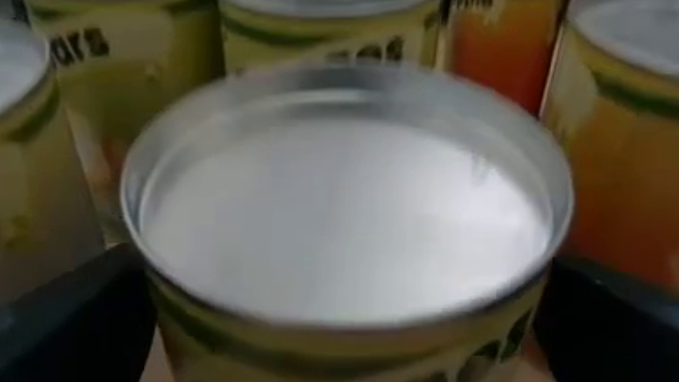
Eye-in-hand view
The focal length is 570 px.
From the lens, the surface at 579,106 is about 14 cm away.
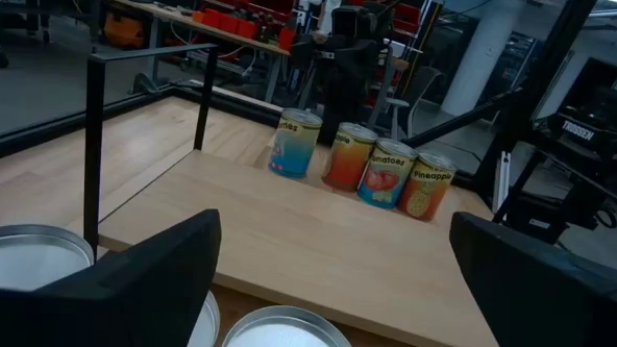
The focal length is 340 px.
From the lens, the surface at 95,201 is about 25 cm away.
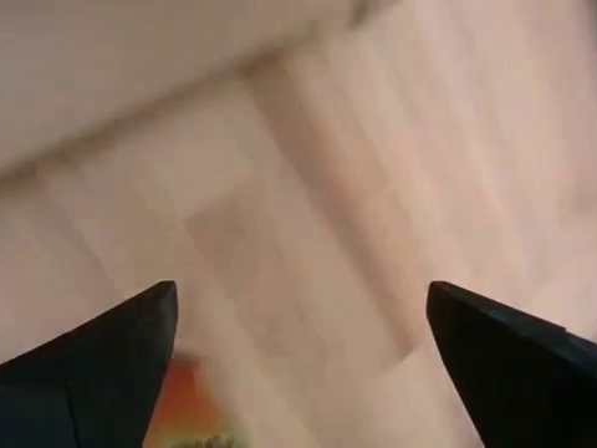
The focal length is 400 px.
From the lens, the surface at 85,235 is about 19 cm away.
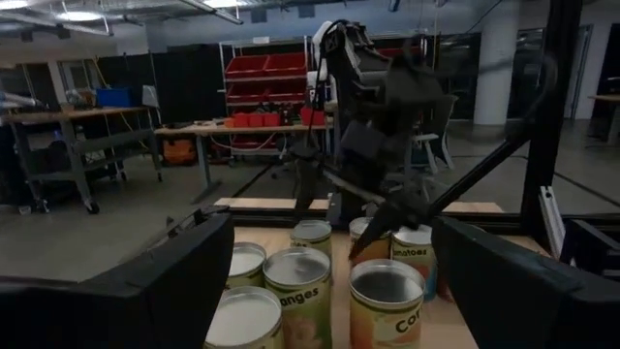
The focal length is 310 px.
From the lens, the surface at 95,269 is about 203 cm away.
